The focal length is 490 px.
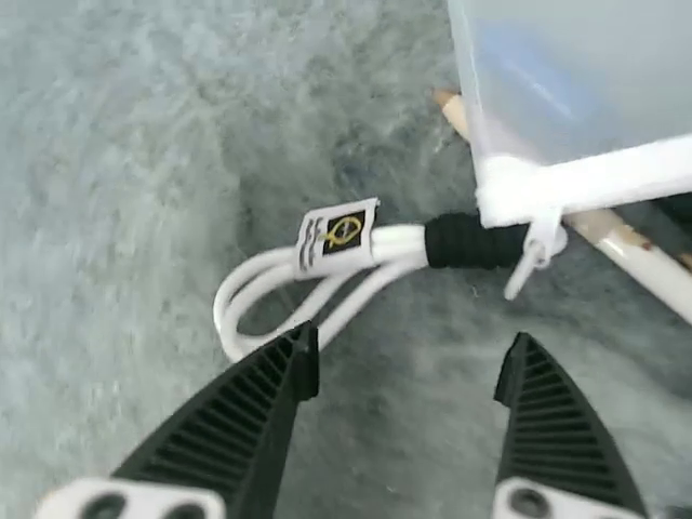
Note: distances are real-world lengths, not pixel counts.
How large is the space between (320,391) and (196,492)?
10.7cm

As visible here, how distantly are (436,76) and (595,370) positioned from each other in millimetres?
108

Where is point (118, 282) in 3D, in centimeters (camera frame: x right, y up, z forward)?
(-9.9, -0.9, 20.5)

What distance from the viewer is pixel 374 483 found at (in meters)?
0.176

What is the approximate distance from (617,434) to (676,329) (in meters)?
0.037

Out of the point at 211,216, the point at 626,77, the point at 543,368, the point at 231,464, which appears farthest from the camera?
the point at 211,216

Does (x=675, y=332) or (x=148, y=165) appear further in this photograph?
(x=148, y=165)

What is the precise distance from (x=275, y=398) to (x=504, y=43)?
13.0 cm

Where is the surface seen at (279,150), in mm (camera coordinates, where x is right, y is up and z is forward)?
(-28, 41, 181)

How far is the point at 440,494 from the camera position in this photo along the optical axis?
0.170 meters

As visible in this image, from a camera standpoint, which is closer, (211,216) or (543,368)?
(543,368)

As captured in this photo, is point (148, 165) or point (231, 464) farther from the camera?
point (148, 165)

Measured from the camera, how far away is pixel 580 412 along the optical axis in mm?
97

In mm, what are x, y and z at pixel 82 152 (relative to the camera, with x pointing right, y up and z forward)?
(-115, 45, 206)

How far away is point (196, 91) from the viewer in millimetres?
190

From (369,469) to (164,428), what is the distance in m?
0.106

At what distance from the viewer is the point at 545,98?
0.153 m

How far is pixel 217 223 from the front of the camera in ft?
0.622

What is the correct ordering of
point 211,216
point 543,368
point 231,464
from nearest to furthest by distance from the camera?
1. point 231,464
2. point 543,368
3. point 211,216

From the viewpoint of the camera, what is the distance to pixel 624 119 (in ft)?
0.484

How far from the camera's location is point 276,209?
0.597 ft

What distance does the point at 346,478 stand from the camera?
17.9cm
